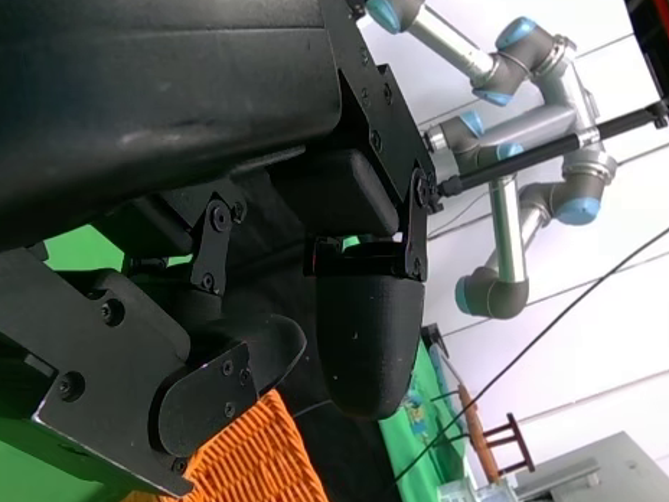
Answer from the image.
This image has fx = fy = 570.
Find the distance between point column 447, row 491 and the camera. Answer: 91.7 centimeters
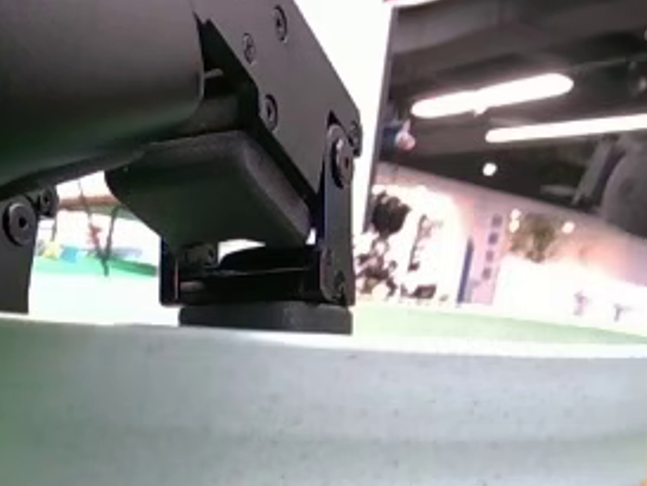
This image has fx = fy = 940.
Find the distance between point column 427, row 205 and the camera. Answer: 621.0 centimeters
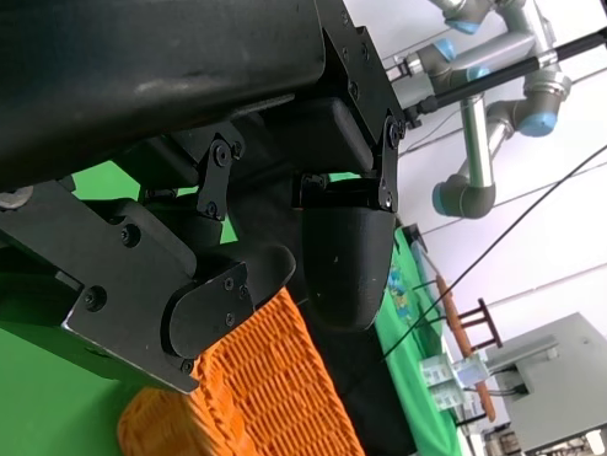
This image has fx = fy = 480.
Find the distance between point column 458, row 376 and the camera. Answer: 93.6 centimeters
